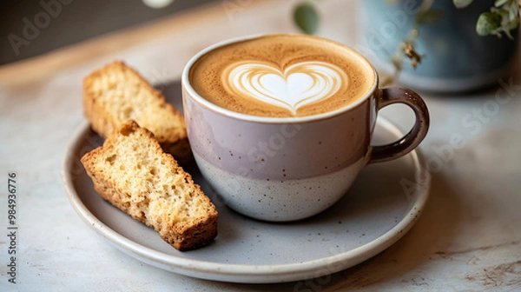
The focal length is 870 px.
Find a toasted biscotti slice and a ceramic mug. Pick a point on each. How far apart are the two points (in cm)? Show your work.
Toasted biscotti slice: pixel (151, 187), depth ≈ 41.5 cm
Ceramic mug: pixel (291, 149), depth ≈ 39.1 cm
Difference in the image plane ≈ 6.9 cm
Depth difference = 41.5 - 39.1 = 2.4 cm
Total distance = sqrt(difference in the image plane^2 + depth difference^2) = sqrt(6.9^2 + 2.4^2) = 7.3 cm
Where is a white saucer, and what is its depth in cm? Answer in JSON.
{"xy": [266, 241], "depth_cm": 41.1}
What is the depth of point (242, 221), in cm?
42.5
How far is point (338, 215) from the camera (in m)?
0.428
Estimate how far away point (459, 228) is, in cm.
43.6
